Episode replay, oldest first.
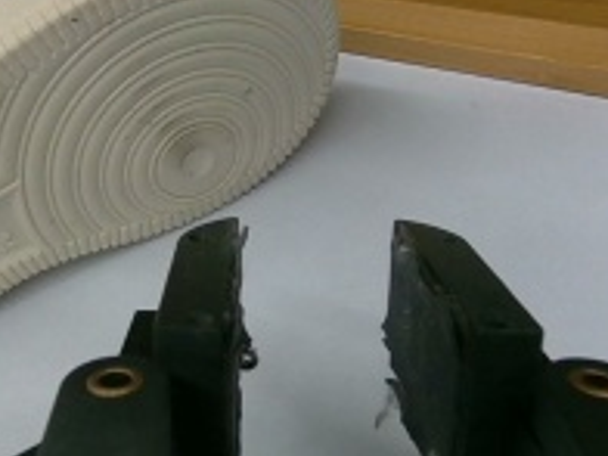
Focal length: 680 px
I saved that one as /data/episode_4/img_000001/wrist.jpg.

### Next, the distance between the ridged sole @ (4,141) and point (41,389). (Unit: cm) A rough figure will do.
~6 centimetres

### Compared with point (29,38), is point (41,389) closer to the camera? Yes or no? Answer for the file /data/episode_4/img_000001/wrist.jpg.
no

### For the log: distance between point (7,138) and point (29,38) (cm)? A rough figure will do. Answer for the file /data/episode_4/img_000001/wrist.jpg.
~2 centimetres

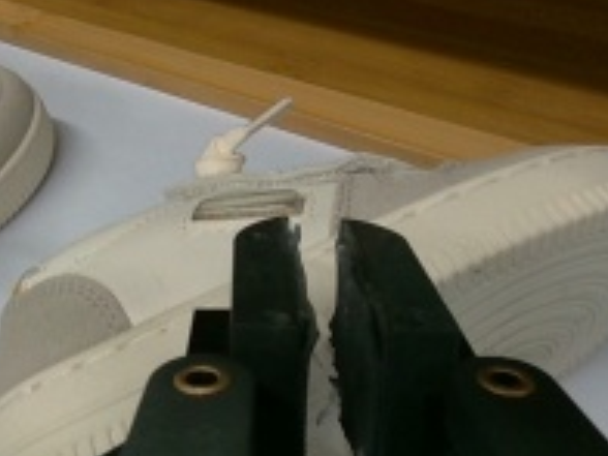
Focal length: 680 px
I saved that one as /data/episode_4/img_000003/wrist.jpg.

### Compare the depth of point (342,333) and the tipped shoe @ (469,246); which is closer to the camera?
point (342,333)

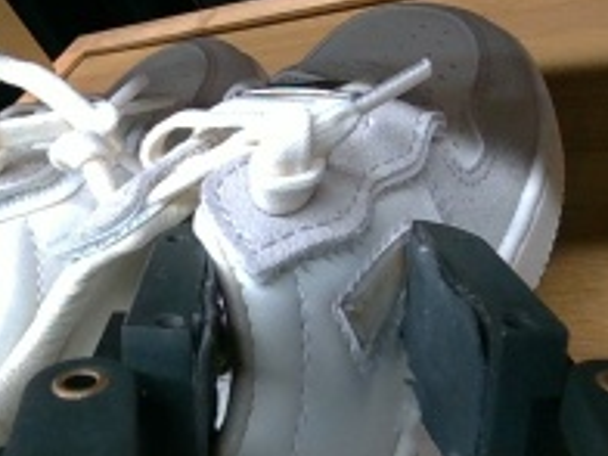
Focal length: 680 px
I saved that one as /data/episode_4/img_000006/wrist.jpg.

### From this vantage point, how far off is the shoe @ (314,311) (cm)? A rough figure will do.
~9 centimetres

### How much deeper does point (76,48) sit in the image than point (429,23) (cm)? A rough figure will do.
~23 centimetres

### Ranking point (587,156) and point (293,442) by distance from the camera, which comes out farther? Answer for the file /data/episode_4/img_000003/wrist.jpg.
point (587,156)

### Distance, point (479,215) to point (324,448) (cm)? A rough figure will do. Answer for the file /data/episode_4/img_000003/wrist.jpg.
~5 centimetres

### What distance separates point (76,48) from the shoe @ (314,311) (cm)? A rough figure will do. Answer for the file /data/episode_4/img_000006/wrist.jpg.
~35 centimetres

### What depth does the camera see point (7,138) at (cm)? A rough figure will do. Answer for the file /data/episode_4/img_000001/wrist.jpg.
~14 centimetres

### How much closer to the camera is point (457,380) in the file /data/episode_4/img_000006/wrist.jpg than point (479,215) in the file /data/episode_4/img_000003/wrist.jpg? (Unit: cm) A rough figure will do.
4 centimetres

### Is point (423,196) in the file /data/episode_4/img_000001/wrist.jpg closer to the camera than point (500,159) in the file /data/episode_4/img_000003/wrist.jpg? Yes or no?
no

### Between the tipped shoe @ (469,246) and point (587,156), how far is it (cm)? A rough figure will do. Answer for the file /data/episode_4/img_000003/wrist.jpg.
~4 centimetres

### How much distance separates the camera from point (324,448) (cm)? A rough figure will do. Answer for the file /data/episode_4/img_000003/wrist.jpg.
~13 centimetres

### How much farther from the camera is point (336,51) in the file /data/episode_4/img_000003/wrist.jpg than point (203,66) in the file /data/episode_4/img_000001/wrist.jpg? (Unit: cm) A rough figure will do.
14 centimetres

